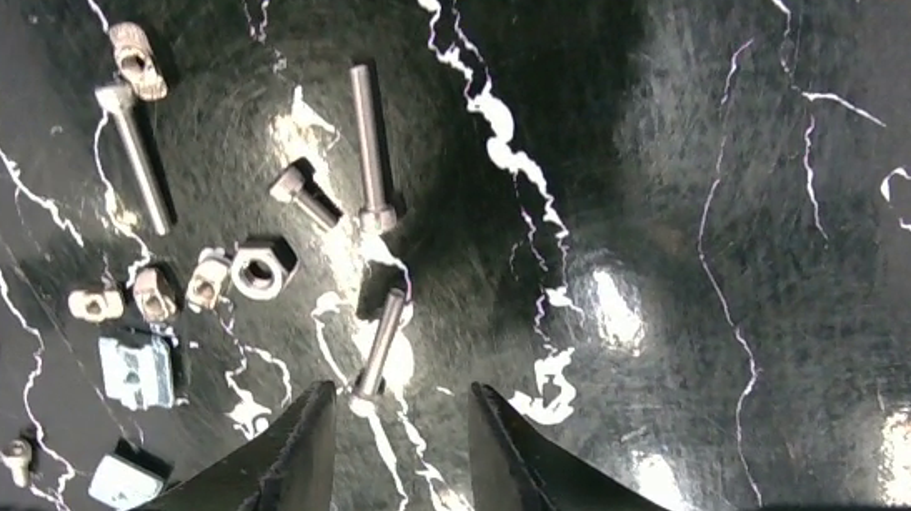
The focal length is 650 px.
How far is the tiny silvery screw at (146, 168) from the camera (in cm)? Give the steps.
Actual size ≈ 3.2 cm
Edges: (110, 84), (169, 220)
Size in the image = √((169 − 110)² + (220 − 84)²) = 148 px
Depth = focal length × actual size ÷ size in the image = 650 × 3.2 ÷ 148 = 14.1 cm
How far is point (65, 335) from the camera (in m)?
0.182
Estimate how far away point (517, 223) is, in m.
0.147
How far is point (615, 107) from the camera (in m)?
0.132
